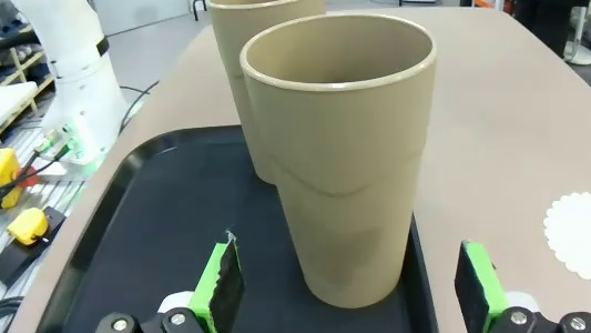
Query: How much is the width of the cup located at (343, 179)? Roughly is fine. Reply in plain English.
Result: My estimate is 7 cm.
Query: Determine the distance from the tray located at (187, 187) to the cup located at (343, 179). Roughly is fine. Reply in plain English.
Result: Around 22 cm.
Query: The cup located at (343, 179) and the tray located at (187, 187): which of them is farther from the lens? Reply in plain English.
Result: I think the tray.
